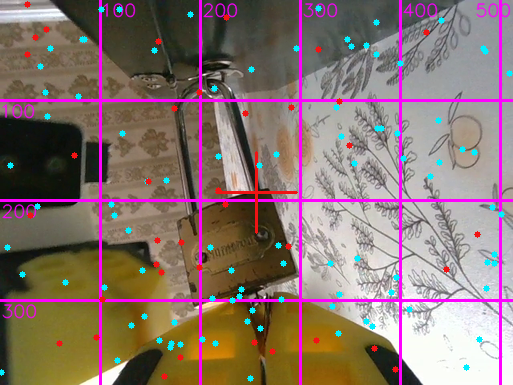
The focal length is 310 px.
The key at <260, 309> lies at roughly 8.0 centimeters from the camera.
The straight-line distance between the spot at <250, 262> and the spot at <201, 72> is 7.2 centimeters.
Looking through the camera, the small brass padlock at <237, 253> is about 8.8 centimeters away.
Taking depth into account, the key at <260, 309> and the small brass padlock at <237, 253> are 1.6 centimeters apart.
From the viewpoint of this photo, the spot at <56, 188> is 14.7 centimeters away.
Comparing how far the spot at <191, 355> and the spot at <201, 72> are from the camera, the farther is the spot at <201, 72>.
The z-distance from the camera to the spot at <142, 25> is 7.1 centimeters.
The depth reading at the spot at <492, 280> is 7.9 centimeters.
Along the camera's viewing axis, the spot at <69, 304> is 8.9 centimeters out.
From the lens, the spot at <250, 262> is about 8.6 centimeters away.
